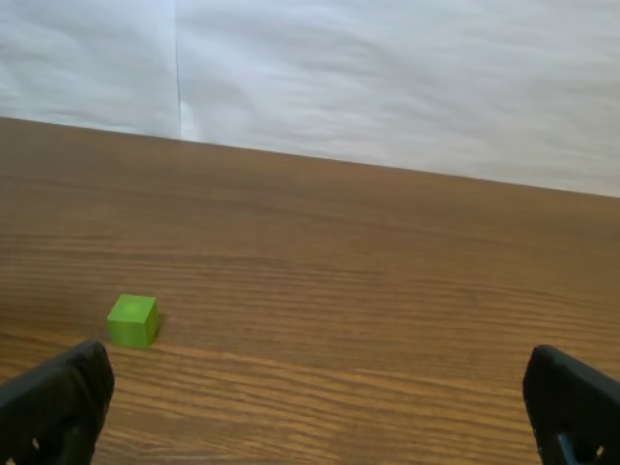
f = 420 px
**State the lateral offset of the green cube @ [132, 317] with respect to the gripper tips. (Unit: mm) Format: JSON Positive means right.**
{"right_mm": -135}

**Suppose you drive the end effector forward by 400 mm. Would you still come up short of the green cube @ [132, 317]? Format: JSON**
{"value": false}

